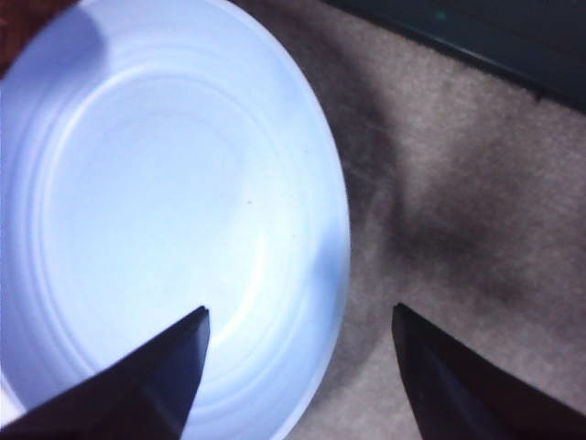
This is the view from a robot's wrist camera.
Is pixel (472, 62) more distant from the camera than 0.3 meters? no
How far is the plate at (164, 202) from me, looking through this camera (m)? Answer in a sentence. I'd say 0.184 meters.
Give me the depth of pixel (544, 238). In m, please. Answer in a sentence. The camera is 0.126 meters from pixel (544, 238).
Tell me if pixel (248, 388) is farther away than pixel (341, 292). yes
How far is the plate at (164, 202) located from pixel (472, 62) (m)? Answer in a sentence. That's roughly 0.133 meters.
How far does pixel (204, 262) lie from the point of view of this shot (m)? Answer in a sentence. I'd estimate 0.175 meters.
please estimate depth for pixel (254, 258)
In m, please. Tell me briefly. 0.166 meters.
